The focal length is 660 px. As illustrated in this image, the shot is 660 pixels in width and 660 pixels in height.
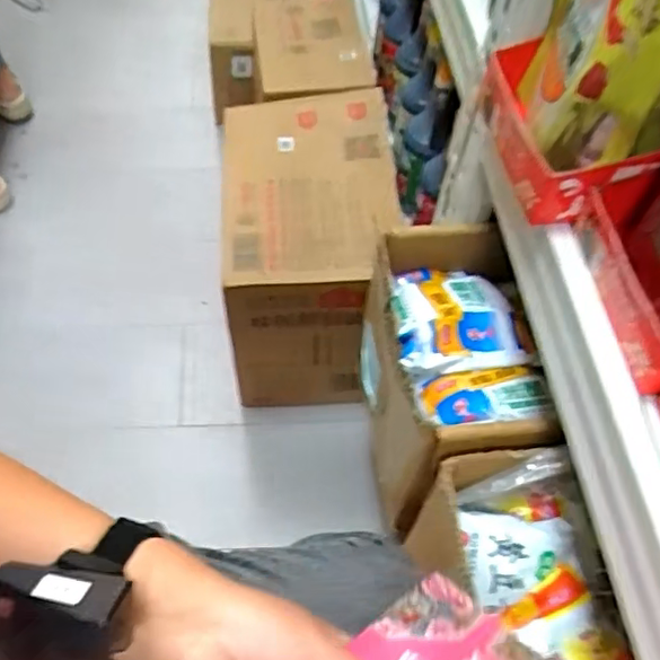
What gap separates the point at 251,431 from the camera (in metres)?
1.05

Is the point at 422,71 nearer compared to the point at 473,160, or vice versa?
the point at 473,160

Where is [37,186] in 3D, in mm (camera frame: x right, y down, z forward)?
(-646, -309, 1421)

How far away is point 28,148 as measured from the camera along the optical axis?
58.12 inches

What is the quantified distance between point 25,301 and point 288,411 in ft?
1.73

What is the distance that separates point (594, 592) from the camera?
563 millimetres

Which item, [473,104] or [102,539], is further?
[473,104]

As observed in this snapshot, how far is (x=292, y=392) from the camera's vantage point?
3.412 ft

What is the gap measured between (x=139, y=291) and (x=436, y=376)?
0.74 m

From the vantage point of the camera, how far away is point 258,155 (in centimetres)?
99.8

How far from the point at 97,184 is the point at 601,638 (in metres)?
1.32

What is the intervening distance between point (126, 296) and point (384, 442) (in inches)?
26.61

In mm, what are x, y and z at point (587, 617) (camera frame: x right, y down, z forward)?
(204, 235, 544)

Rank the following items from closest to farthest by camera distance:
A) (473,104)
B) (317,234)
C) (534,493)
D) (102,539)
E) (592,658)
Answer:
(102,539) < (592,658) < (534,493) < (473,104) < (317,234)

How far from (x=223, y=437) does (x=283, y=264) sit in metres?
0.33

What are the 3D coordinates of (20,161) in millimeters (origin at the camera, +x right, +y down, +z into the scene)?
(-695, -369, 1447)

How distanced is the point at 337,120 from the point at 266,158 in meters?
0.13

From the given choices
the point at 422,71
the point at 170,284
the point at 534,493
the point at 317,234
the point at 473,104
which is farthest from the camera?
the point at 170,284

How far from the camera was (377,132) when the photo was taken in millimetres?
1014

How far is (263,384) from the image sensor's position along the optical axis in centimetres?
102.5

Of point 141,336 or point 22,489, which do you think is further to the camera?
point 141,336

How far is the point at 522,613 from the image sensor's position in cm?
54.7

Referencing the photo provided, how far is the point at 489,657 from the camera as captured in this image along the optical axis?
0.39 metres
